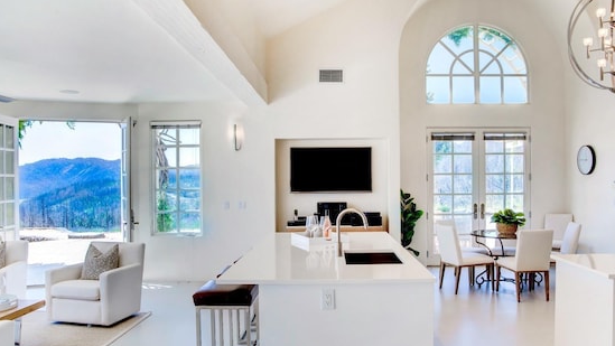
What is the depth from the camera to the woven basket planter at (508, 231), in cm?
496.5
